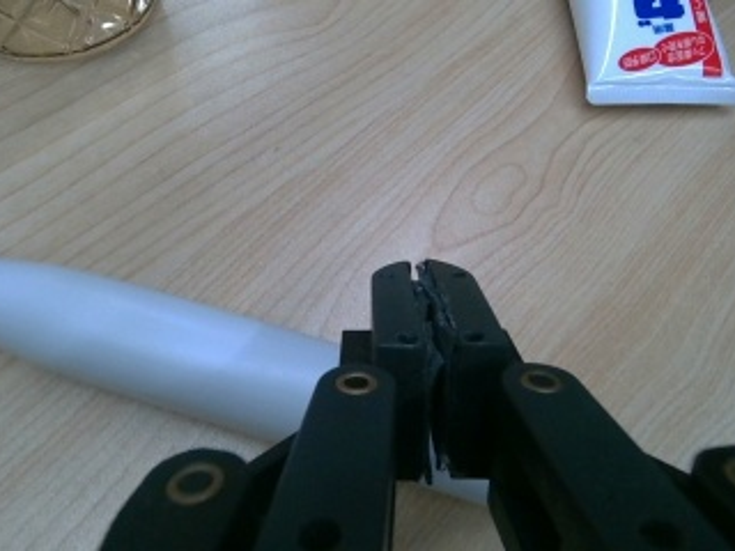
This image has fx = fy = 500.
The camera's distance to the white plastic toothbrush located at x=109, y=338 comes out to 11.4 centimetres.
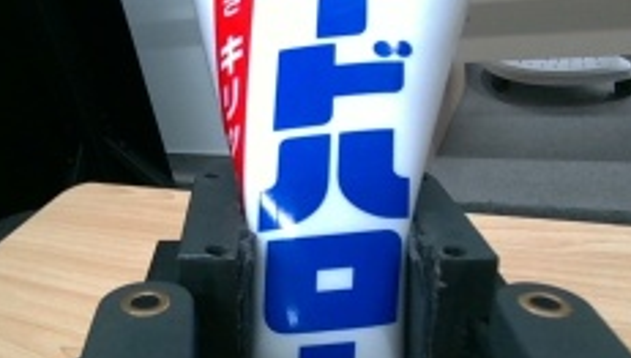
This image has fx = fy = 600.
The camera's distance to the surface at x=342, y=181 comes out to 8.3 centimetres.
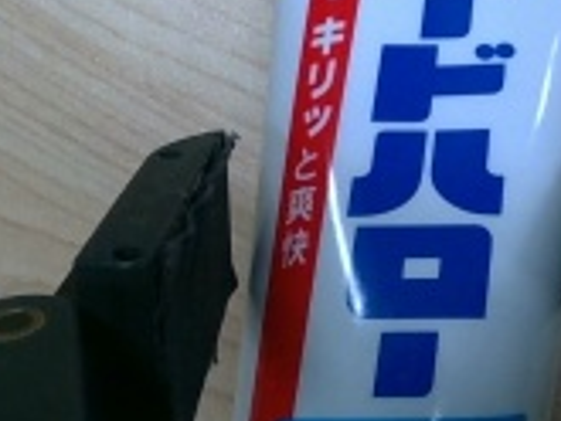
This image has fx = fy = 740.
The camera's distance to the surface at x=56, y=11 comes out to 13.5 centimetres.
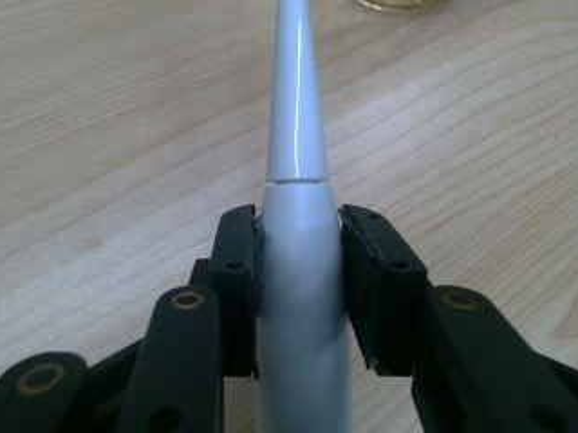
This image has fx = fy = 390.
The camera's distance to the white toothbrush located at x=300, y=224 comes out to 9.3 centimetres.
